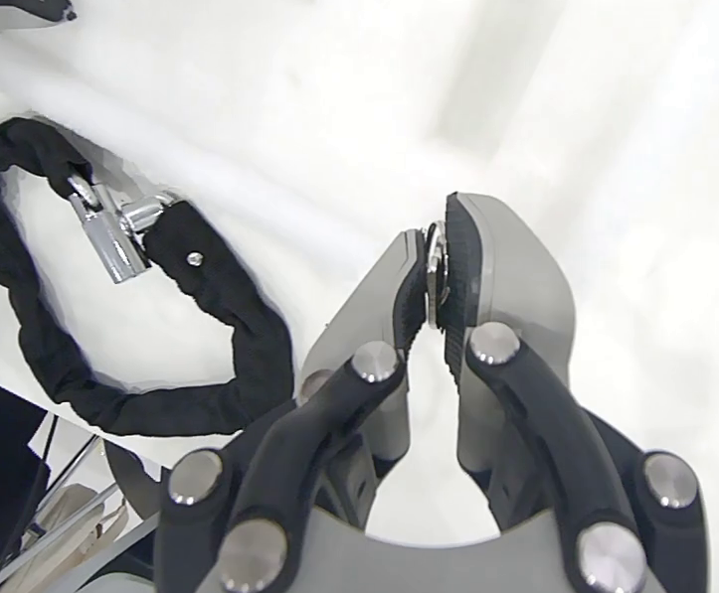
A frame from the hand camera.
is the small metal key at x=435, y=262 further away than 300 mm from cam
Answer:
No.
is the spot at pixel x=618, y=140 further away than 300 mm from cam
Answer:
No.
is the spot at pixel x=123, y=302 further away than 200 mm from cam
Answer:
Yes.
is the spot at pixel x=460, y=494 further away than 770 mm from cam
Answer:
No.
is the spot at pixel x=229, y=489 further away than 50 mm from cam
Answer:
Yes.
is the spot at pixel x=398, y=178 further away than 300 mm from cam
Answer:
No.
